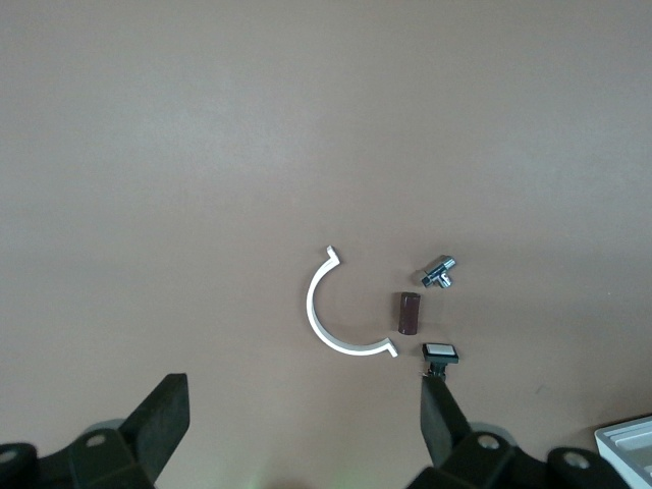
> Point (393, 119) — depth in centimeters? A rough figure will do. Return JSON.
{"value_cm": 58}
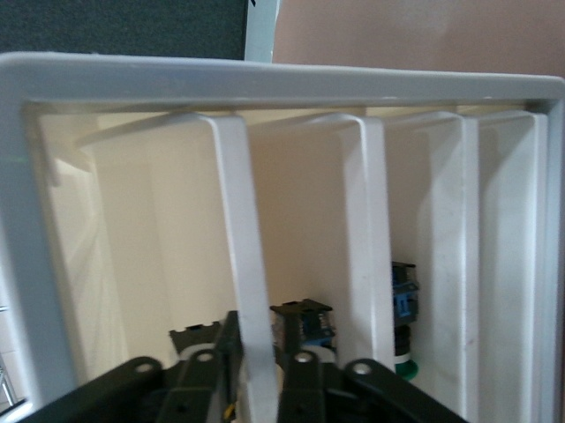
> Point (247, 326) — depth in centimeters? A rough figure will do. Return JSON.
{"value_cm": 13}
